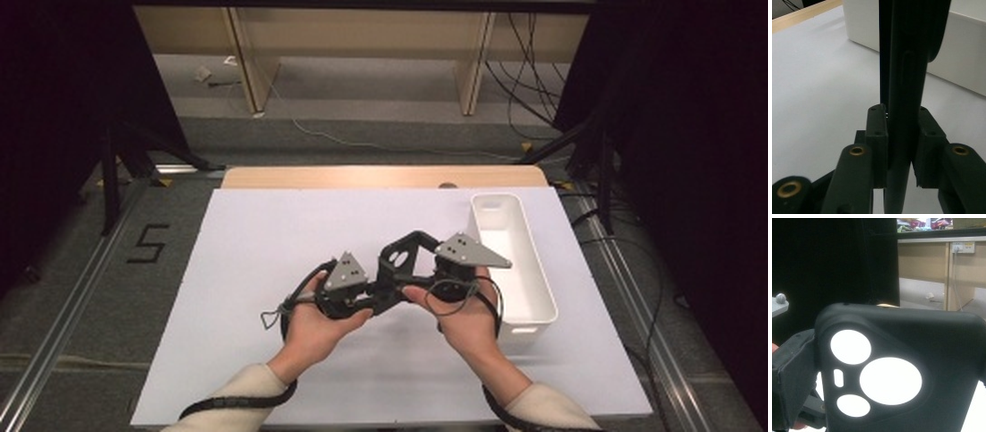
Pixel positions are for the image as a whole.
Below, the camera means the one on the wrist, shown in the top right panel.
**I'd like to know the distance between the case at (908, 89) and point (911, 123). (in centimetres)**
1.5 cm

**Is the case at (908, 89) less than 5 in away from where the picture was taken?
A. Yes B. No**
A. Yes

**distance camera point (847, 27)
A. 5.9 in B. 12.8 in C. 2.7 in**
B. 12.8 in

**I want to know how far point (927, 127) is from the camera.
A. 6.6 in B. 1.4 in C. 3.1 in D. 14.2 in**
C. 3.1 in

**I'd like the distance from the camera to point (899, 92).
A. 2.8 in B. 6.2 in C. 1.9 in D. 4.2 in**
A. 2.8 in

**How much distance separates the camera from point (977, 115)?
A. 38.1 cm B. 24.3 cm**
B. 24.3 cm

